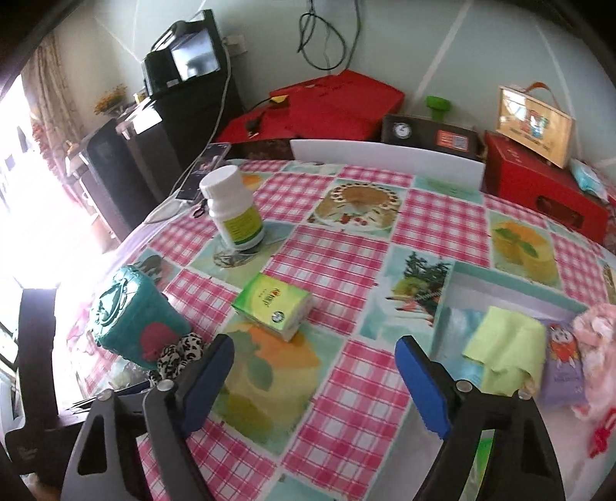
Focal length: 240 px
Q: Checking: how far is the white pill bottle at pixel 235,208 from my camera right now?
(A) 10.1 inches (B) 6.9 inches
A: A
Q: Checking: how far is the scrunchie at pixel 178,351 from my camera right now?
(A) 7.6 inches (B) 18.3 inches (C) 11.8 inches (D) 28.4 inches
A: A
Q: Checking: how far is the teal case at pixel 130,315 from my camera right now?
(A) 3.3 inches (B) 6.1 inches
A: B
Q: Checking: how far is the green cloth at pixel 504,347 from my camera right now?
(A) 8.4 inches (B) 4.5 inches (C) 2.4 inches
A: B
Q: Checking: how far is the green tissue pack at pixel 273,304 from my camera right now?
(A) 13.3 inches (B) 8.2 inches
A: B
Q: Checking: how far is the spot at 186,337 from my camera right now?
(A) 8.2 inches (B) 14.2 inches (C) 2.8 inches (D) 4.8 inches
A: A
